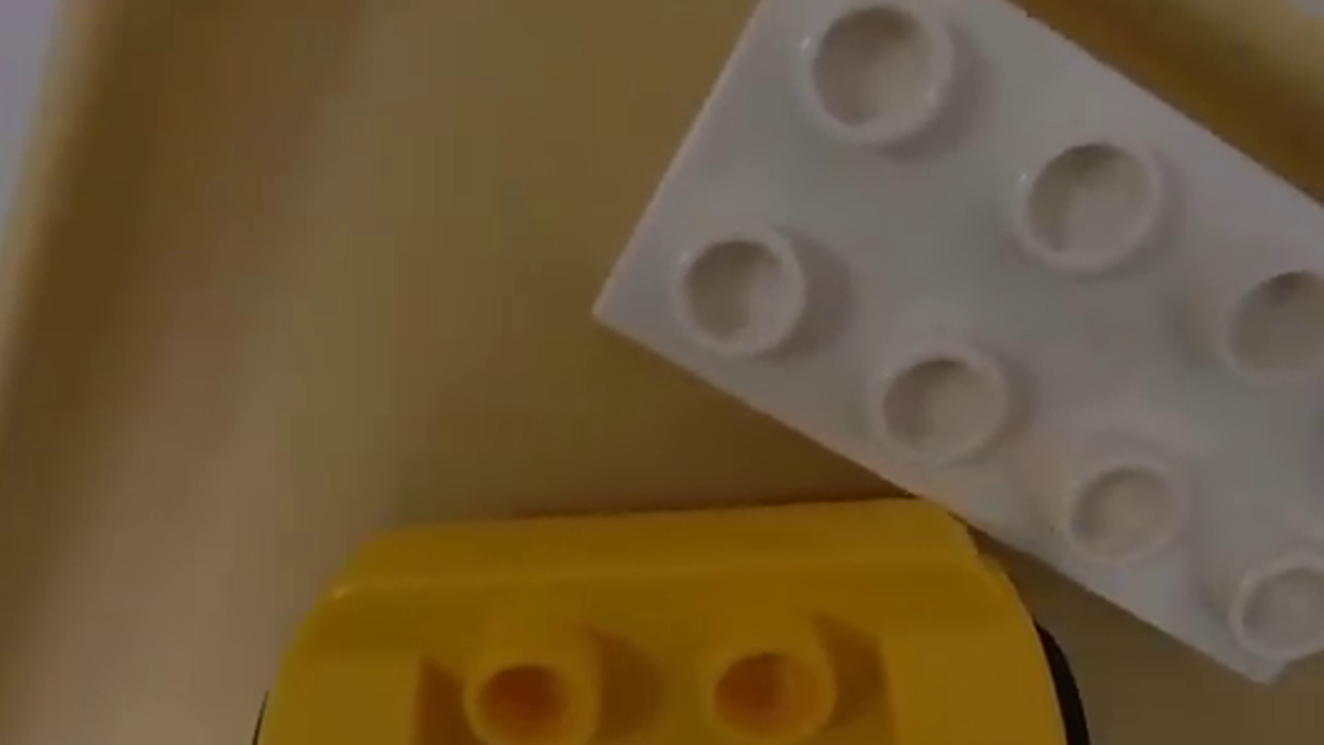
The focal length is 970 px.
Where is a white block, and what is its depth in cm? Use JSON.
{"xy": [941, 243], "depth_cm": 6.9}
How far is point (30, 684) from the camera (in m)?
0.10
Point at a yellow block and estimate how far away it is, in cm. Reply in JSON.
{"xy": [820, 676], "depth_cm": 6.3}
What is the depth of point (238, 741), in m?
0.10
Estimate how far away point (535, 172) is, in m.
0.08
